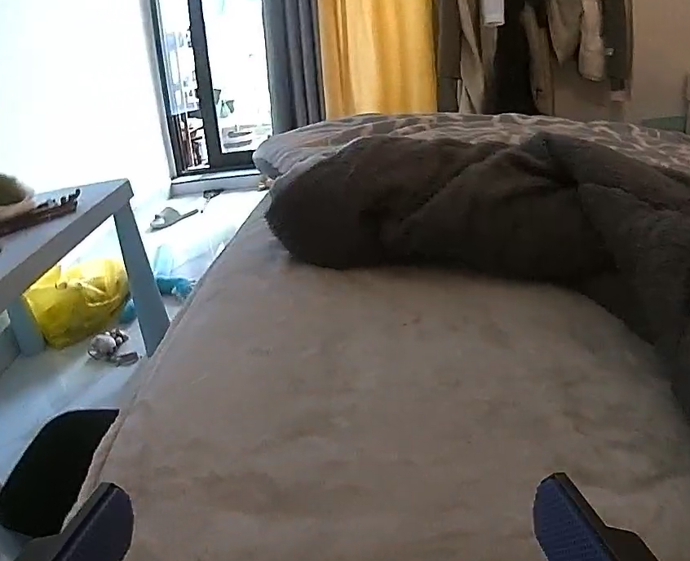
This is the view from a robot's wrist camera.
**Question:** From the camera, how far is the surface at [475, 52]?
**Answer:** about 1.68 m

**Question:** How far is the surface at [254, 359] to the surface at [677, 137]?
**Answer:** about 1.32 m

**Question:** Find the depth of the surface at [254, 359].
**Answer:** about 0.40 m

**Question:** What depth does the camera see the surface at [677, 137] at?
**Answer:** about 1.13 m

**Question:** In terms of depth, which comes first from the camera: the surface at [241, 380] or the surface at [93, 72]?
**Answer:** the surface at [241, 380]

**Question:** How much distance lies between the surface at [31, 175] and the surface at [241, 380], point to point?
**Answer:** about 1.45 m

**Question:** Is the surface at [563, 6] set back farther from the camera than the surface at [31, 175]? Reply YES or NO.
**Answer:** YES

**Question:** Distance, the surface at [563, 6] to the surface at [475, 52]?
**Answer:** about 0.48 m

